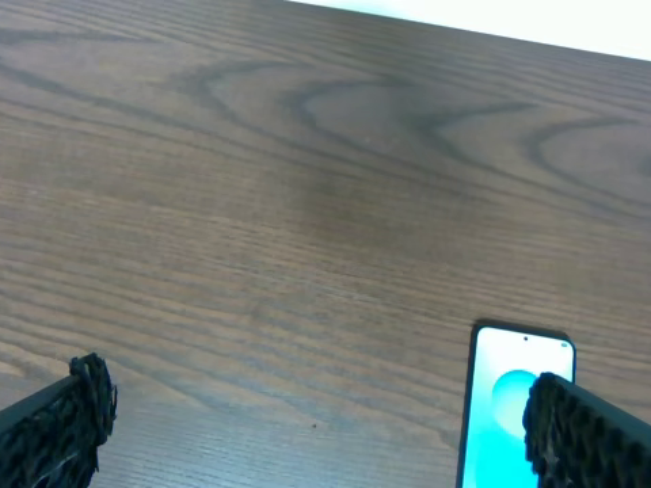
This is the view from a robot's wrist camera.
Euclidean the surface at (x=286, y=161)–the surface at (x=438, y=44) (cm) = 17.8
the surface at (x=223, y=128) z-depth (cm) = 36.5
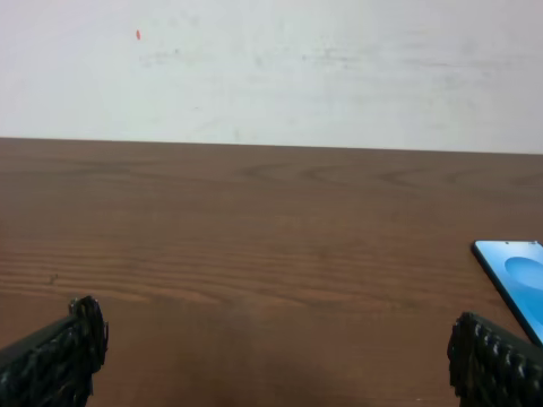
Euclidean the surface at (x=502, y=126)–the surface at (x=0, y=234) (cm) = 72.3
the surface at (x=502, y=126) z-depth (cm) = 59.8
